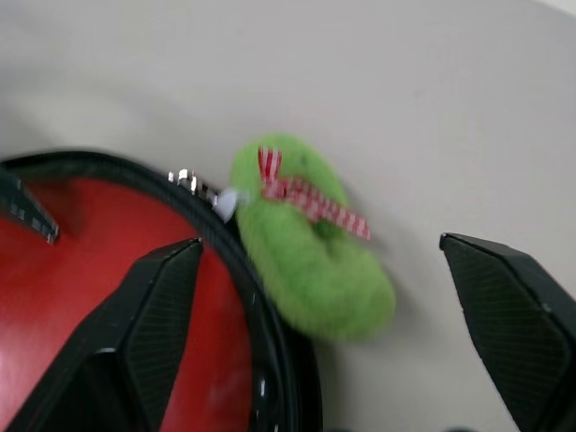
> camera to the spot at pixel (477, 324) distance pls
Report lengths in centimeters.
8.7 cm
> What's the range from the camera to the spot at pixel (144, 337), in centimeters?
6.6 cm
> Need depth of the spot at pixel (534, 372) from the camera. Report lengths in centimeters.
6.7 cm
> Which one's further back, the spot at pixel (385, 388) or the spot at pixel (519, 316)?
The spot at pixel (385, 388)
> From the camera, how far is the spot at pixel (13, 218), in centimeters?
11.3 cm
